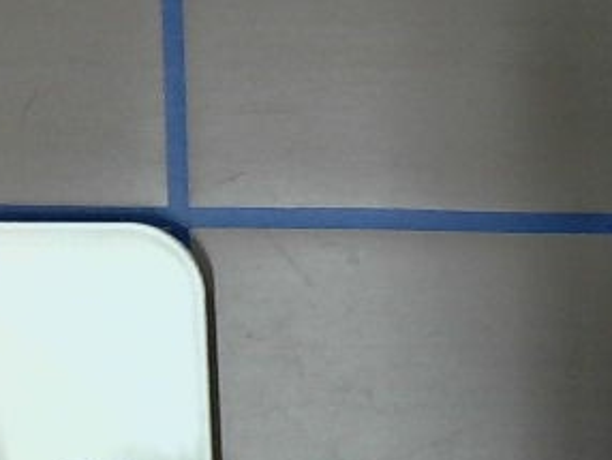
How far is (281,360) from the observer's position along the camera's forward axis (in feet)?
1.566

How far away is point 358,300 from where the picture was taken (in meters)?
0.466

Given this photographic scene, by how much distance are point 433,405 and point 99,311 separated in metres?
0.165

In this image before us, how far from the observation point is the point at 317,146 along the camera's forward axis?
1.497ft

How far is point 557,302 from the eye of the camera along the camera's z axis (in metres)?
0.452

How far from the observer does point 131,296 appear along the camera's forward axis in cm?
48.2

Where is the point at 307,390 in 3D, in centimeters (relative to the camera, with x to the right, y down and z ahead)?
(0.1, 7.7, 47.8)

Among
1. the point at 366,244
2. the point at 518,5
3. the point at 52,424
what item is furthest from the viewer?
the point at 52,424

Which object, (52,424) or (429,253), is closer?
(429,253)

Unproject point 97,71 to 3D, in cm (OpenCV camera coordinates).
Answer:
(-9.5, -7.3, 46.5)

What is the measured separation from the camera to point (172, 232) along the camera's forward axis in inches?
18.63

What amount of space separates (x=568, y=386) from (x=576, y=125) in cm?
12.3

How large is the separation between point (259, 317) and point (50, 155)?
0.404 ft

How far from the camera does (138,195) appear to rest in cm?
47.3

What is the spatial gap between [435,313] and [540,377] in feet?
0.191

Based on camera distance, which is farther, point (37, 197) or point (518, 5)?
point (37, 197)

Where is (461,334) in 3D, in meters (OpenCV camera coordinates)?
(0.073, 0.049, 0.462)

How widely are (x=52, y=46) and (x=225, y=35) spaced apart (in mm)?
80

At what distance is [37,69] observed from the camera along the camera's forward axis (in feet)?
1.540

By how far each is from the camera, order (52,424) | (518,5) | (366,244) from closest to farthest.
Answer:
(518,5) → (366,244) → (52,424)

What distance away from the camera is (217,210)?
0.469m

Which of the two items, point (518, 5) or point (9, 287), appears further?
point (9, 287)

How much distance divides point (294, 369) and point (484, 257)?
105 millimetres
